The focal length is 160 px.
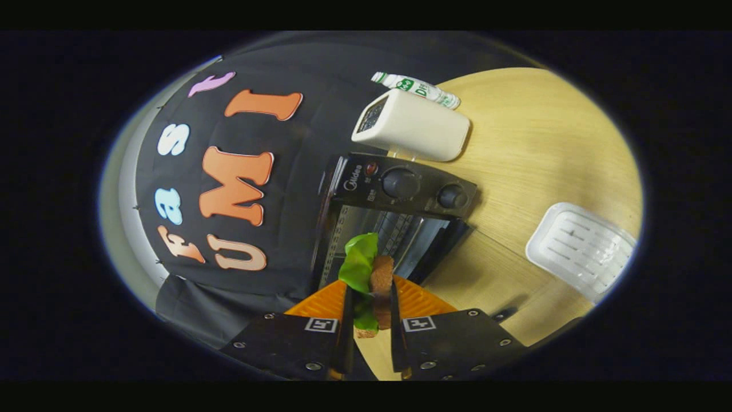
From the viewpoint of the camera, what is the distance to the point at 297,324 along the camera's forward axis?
6.7 centimetres

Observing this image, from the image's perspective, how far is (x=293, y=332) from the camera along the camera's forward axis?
5.9cm

